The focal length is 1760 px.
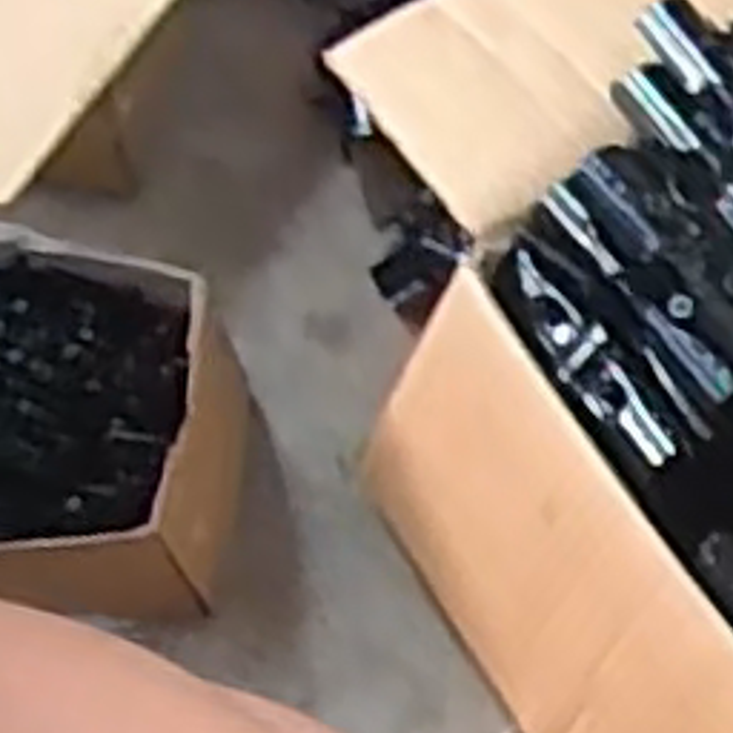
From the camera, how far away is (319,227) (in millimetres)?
939

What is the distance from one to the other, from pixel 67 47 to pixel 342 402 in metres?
0.214

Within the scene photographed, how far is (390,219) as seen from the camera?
924 millimetres

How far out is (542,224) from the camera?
76.2 cm

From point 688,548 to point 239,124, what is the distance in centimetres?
40.7

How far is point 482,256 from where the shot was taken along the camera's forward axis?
0.772m

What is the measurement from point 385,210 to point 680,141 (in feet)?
0.745

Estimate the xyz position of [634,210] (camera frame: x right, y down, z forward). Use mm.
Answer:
(111, -64, 730)

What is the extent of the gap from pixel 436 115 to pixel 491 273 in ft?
0.254

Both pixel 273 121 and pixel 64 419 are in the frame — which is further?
pixel 273 121

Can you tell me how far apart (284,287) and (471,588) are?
217 millimetres

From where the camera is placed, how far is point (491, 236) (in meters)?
0.768

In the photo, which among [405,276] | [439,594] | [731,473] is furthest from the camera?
[405,276]

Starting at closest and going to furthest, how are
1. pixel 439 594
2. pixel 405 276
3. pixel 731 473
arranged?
pixel 731 473 < pixel 439 594 < pixel 405 276

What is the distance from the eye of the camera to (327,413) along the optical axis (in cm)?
88.5

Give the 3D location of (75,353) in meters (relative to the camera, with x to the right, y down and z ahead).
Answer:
(-0.135, -0.005, 0.843)

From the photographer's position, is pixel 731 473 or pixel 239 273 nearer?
pixel 731 473

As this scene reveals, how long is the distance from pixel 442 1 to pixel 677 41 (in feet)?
0.437

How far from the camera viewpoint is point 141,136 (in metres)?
0.994

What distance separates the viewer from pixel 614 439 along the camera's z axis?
714mm

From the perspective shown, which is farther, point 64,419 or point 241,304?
point 241,304

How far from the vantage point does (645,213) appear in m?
0.726

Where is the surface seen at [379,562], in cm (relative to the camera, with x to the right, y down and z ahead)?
(0.6, 9.2, 82.7)
